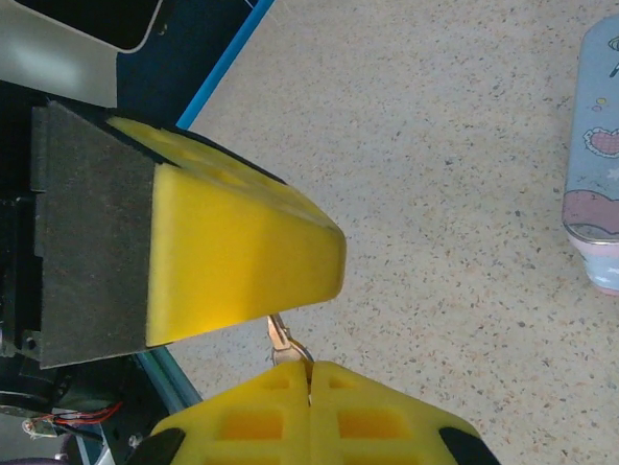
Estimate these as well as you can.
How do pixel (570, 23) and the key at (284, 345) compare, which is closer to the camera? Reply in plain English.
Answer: The key at (284, 345), it seems.
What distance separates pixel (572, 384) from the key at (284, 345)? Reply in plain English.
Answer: Around 194 millimeters.
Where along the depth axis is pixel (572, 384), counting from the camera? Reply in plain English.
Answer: About 214 millimeters.
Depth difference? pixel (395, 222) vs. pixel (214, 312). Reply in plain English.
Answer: 251 millimeters.
